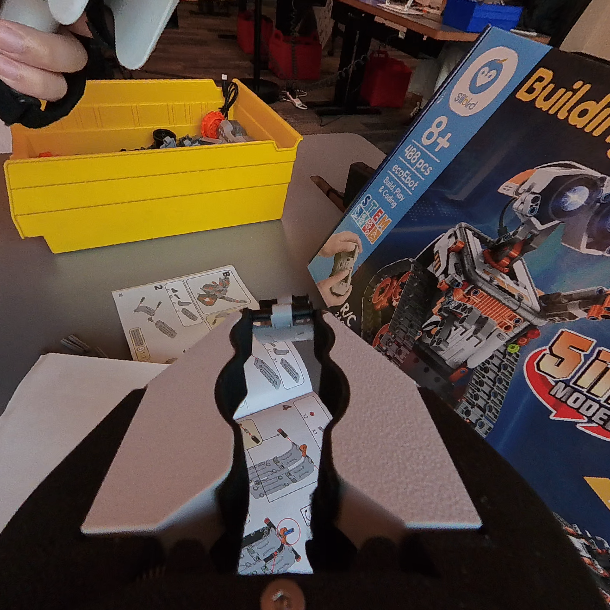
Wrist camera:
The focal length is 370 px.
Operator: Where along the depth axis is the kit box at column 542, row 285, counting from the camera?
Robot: 8.2 inches
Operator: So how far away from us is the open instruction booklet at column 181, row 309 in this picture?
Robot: 13.8 inches
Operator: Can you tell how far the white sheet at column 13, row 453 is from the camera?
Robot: 8.0 inches
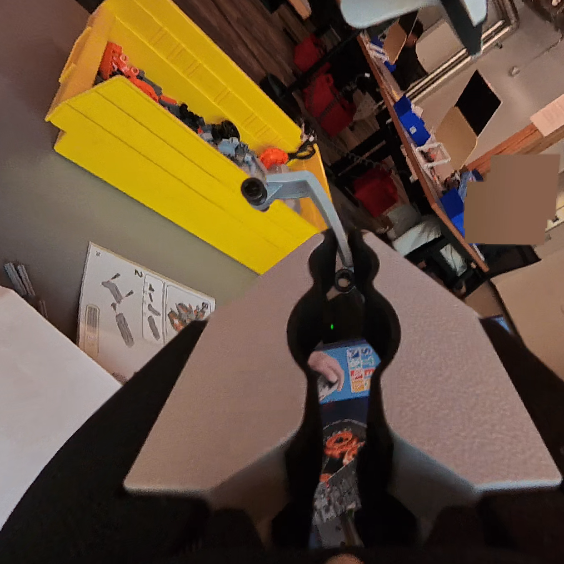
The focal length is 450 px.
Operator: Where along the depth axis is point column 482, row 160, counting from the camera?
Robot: 133.7 inches
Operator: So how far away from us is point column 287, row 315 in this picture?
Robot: 3.8 inches
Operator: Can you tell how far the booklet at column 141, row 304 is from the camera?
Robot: 15.2 inches
